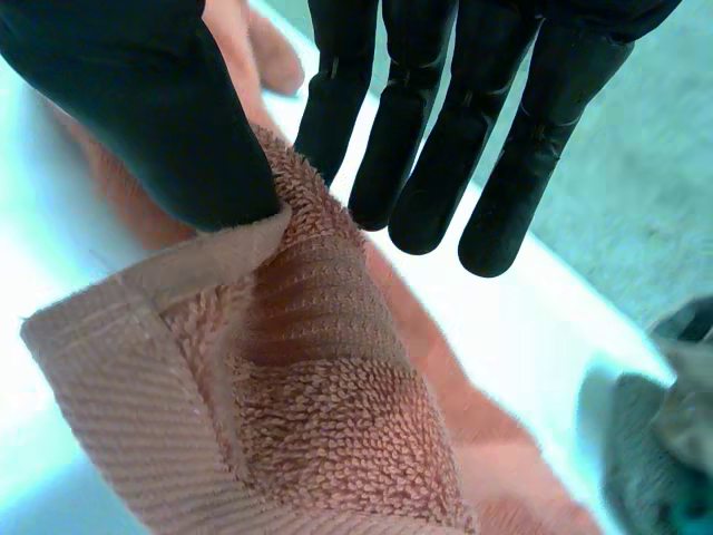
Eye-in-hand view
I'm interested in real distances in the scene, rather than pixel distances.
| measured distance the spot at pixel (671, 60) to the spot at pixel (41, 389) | 68.6 centimeters |
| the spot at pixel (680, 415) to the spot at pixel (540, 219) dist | 40.5 centimeters |
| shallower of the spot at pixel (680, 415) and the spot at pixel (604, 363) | The spot at pixel (680, 415) |
